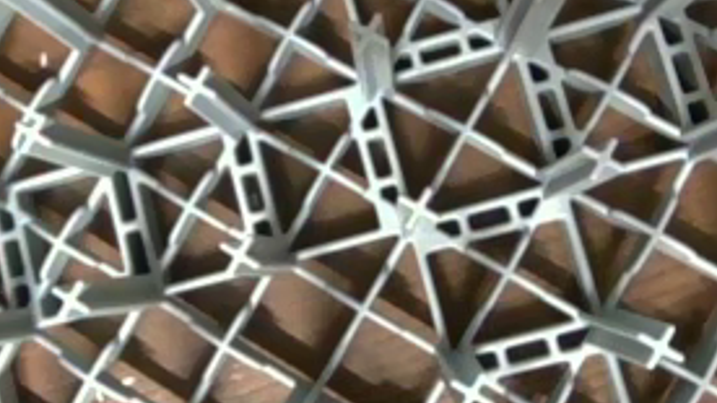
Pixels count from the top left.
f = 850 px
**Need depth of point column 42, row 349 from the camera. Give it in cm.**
33.3 centimetres.

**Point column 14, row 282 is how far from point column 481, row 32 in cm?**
20.5 centimetres.

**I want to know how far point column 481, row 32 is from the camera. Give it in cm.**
31.9 centimetres.

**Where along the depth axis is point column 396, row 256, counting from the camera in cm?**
31.6 centimetres.

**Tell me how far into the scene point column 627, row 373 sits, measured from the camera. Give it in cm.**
31.3 centimetres.

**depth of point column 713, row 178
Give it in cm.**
31.8 centimetres.

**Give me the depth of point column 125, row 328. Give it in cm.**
32.1 centimetres.

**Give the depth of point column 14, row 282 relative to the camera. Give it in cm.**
32.4 centimetres.

